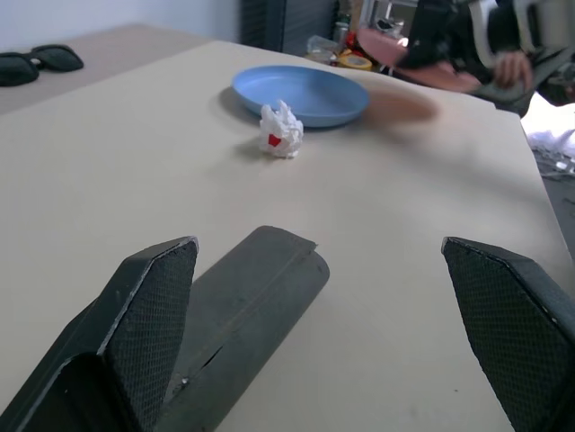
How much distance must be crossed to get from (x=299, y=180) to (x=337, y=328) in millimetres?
170

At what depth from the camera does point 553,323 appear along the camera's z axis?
6.1 centimetres

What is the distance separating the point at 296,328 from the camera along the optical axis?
215mm

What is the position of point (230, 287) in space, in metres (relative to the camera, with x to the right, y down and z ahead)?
(-0.031, 0.038, 0.197)

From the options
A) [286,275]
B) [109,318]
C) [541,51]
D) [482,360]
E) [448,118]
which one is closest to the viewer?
[109,318]

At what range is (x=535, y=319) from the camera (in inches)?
2.55

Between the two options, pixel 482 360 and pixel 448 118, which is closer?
pixel 482 360

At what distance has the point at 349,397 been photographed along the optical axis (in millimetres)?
185

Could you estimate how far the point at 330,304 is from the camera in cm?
23.1

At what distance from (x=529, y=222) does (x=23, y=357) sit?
1.298 feet

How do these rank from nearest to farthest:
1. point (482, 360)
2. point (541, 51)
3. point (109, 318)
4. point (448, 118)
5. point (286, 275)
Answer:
1. point (109, 318)
2. point (482, 360)
3. point (286, 275)
4. point (541, 51)
5. point (448, 118)

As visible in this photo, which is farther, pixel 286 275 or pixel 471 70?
pixel 471 70

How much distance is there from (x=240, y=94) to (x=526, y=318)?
16.95 inches

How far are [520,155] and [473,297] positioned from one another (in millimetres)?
449

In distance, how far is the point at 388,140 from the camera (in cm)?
44.0

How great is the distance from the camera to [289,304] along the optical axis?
201 mm

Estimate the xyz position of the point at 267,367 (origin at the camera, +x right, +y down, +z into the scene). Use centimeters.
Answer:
(-1.1, 8.1, 19.3)

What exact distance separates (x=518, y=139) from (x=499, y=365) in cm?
51.7

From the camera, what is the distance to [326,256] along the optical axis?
0.265 m

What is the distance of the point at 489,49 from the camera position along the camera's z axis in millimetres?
355

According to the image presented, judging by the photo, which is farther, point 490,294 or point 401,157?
point 401,157

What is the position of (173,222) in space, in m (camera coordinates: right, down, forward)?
(-0.088, 0.003, 0.276)

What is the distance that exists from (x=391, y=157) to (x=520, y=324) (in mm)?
356
